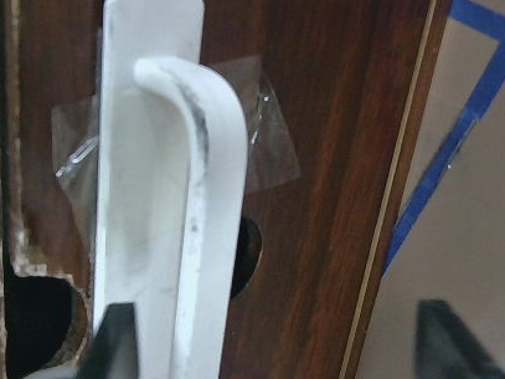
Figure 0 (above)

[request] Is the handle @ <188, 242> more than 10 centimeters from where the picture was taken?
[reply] yes
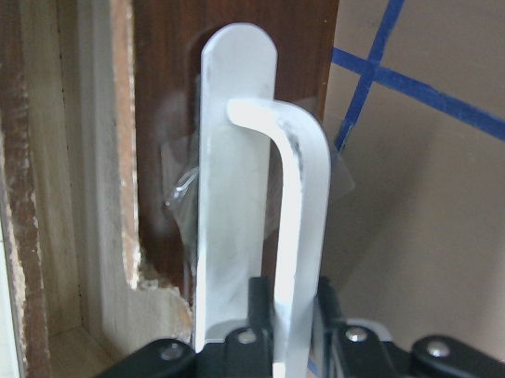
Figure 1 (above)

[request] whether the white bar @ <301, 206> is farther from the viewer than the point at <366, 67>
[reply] no
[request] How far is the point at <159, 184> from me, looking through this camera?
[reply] approx. 13 centimeters
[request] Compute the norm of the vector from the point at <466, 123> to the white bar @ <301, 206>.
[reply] approx. 16 centimeters
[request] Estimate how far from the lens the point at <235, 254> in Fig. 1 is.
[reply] approx. 15 centimeters
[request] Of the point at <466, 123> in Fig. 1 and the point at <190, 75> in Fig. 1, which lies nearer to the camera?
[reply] the point at <190, 75> in Fig. 1
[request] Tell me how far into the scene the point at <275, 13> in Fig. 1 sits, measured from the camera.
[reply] approx. 14 centimeters
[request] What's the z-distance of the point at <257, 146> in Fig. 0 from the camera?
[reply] approx. 18 centimeters
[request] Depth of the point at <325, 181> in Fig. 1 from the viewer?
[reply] approx. 12 centimeters
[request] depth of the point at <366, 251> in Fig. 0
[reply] approx. 28 centimeters
